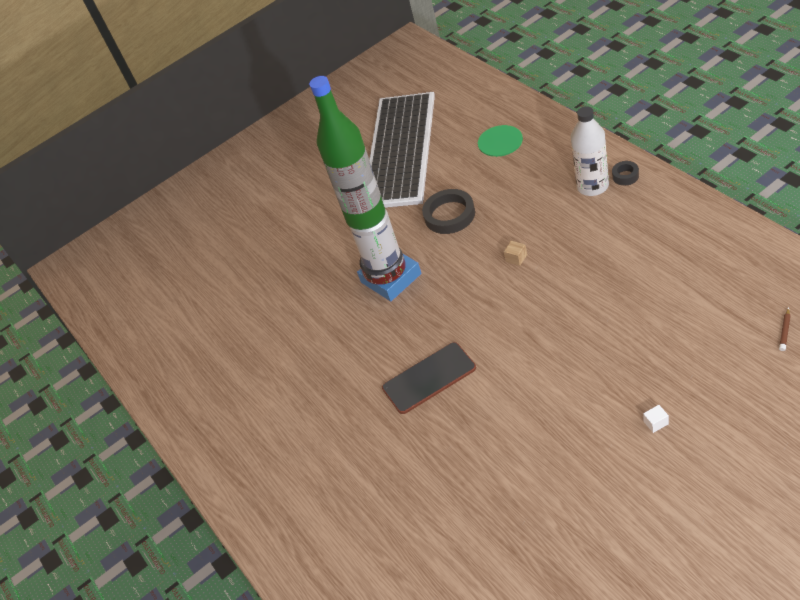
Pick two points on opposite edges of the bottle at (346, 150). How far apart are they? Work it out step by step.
True span ≈ 7.6 cm
Endpoints: (322, 159), (364, 145)
Apparent span = √((364 - 322)² + (159 - 145)²) = 44 px
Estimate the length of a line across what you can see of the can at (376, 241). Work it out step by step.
True span ≈ 7.0 cm
Endpoints: (358, 248), (394, 235)
Apparent span = √((394 - 358)² + (248 - 235)²) = 38 px
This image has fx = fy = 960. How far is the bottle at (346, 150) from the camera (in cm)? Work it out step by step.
Distance = focal length × true span / apparent span = 960 × 7.6 / 44 = 165.8 cm
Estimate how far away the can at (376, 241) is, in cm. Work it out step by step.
Distance = focal length × true span / apparent span = 960 × 7.0 / 38 = 176.8 cm
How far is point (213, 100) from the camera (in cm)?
221.2
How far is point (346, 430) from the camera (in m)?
1.669
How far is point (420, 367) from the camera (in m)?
1.711
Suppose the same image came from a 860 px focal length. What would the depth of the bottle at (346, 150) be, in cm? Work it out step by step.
Distance = focal length × true span / apparent span = 860 × 7.6 / 44 = 148.5 cm
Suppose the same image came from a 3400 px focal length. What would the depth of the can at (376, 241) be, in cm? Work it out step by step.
Distance = focal length × true span / apparent span = 3400 × 7.0 / 38 = 626.3 cm
